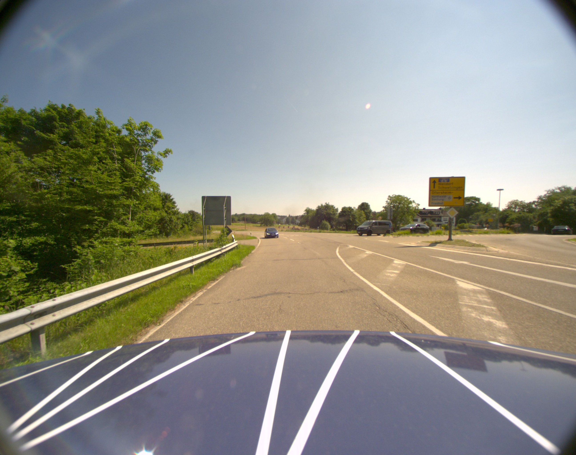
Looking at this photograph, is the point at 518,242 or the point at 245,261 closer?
the point at 245,261

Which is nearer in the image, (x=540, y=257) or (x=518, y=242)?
(x=540, y=257)

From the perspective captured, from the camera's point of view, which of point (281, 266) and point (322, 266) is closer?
point (322, 266)

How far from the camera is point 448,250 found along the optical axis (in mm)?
11010

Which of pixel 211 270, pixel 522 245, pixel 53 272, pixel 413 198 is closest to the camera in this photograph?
pixel 211 270

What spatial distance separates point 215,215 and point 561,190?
4588 inches

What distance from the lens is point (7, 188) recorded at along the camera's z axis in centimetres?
737

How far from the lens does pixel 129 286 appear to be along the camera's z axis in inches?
148

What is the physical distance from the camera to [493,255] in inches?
345

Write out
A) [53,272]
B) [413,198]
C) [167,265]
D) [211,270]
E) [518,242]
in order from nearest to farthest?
[167,265] < [211,270] < [53,272] < [518,242] < [413,198]

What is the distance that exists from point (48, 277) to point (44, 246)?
2.51 meters

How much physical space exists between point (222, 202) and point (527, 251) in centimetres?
1699

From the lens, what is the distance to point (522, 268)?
6491 millimetres

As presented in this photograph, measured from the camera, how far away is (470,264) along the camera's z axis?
7479 mm

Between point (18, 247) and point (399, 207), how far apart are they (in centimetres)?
6476

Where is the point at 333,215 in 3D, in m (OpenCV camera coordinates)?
(17.59, -5.45, 79.80)

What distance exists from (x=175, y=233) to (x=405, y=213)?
189ft

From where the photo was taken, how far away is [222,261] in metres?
9.37

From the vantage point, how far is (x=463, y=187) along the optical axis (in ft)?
44.4

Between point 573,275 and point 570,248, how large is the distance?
1012 centimetres

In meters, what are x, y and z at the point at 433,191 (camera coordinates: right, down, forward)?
(9.75, -2.58, 13.69)

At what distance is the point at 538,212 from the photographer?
207 feet

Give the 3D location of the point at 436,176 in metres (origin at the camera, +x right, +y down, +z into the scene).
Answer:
(9.91, -3.55, 13.58)
